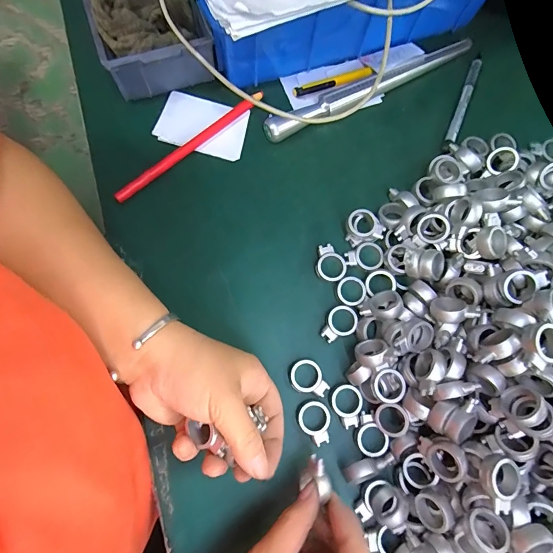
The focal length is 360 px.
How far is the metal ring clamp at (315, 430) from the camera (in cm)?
29.2
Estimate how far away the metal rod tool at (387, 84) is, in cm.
35.0
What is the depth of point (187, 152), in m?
0.33
